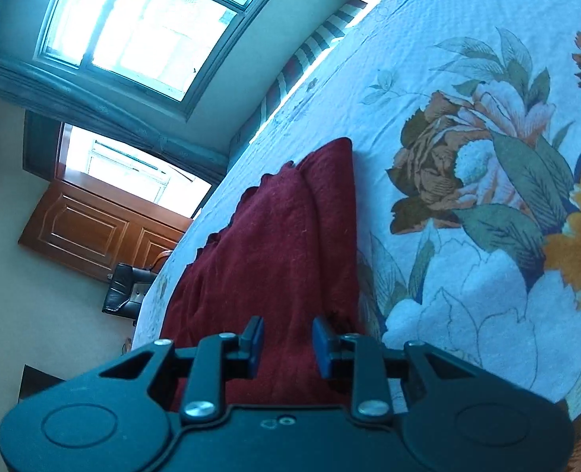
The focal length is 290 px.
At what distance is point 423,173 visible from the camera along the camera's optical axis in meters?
0.18

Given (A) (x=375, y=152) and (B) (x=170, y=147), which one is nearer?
(A) (x=375, y=152)

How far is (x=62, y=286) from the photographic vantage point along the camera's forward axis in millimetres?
1913

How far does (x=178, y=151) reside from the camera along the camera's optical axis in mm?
1982

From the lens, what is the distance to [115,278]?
2.06 metres

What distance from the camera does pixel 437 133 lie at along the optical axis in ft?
0.59

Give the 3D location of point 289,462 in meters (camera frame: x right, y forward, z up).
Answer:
(0.000, 0.041, -0.040)

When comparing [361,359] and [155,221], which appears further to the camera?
[155,221]

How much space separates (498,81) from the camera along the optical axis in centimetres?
14.3

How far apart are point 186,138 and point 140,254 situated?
44.81 inches

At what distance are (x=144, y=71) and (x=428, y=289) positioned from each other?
2354 mm

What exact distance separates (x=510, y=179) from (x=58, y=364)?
8.547 feet

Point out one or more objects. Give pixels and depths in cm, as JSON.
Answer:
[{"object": "bedspread", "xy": [474, 263], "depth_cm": 12.7}]

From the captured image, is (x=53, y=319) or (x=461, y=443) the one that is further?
(x=53, y=319)

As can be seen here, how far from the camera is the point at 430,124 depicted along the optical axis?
7.44 inches

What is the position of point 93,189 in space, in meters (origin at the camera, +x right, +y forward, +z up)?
(-1.939, 2.425, 0.493)

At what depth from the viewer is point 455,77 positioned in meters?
0.18

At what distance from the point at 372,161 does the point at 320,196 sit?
0.05 metres
